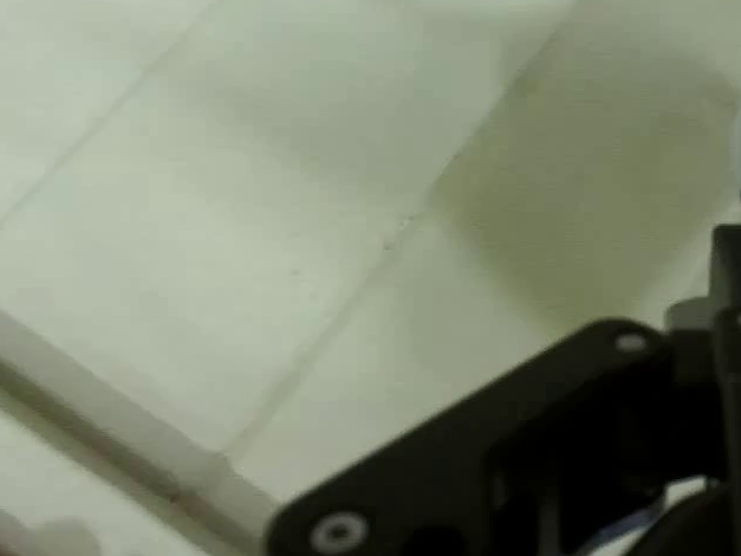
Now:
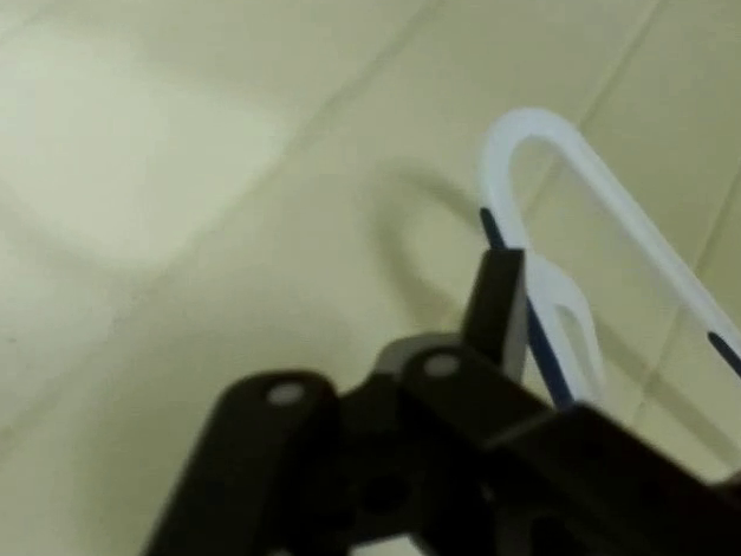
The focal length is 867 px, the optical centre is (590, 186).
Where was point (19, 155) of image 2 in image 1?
[280, 69]
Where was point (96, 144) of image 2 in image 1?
[350, 51]
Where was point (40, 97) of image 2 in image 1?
[295, 3]
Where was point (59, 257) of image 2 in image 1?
[324, 175]
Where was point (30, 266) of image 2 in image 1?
[298, 187]
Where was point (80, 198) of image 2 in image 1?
[339, 111]
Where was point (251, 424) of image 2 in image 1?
on the gripper
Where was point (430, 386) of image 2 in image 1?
on the gripper
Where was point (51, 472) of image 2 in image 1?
[330, 390]
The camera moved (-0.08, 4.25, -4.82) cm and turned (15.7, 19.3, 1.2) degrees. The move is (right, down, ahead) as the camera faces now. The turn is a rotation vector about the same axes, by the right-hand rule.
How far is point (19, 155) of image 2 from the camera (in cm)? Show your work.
In image 1: (280, 69)
Lens distortion: small
Corrected for the turn = (280, 69) rotated by (-15.7, -19.3, -1.2) degrees = (-114, 323)
Parallax in y = 323 - 155 = 168 px
Pixels from centre = 323 - 186 = 137 px
Depth = (focal length × move down - pixels from centre × move ahead) / parallax = (867 × 4.25 - 137 × (-4.82)) / 168 = (3684.75 - (-660.34)) / 168 = 4345.09 / 168 = 25.9 cm
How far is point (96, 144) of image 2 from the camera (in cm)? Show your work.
In image 1: (350, 51)
Lens distortion: small
Corrected for the turn = (350, 51) rotated by (-15.7, -19.3, -1.2) degrees = (-12, 299)
Parallax in y = 299 - 144 = 155 px
Pixels from centre = 299 - 186 = 113 px
Depth = (focal length × move down - pixels from centre × move ahead) / parallax = (867 × 4.25 - 113 × (-4.82)) / 155 = (3684.75 - (-544.66)) / 155 = 4229.41 / 155 = 27.3 cm
